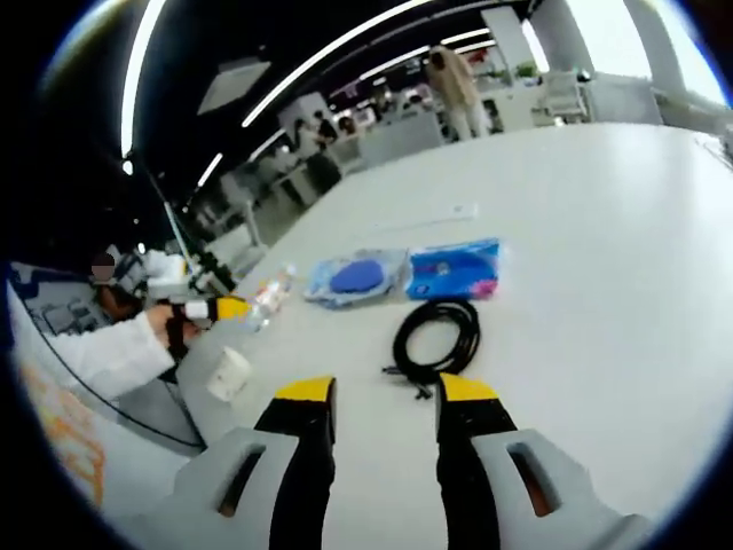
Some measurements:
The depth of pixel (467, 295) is 28.9 cm.
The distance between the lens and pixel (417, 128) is 99.6 cm.
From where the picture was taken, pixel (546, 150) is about 49.9 cm away.
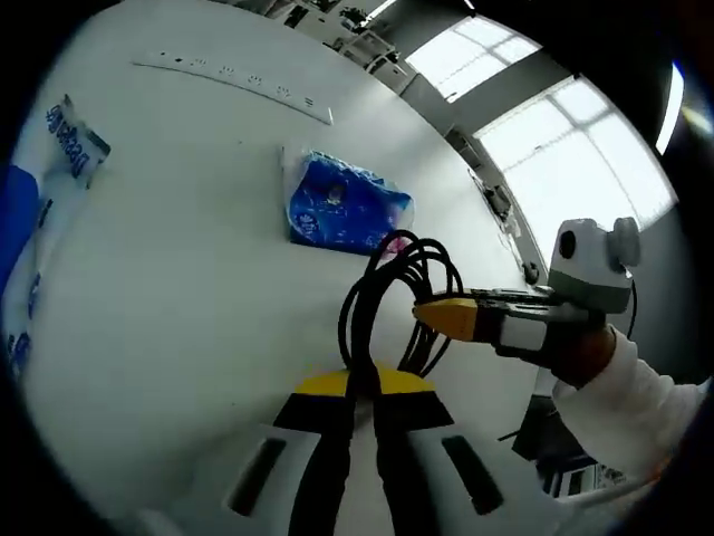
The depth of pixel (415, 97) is 99.8 cm.
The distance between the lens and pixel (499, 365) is 35.1 cm.
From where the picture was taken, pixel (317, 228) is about 17.5 cm away.
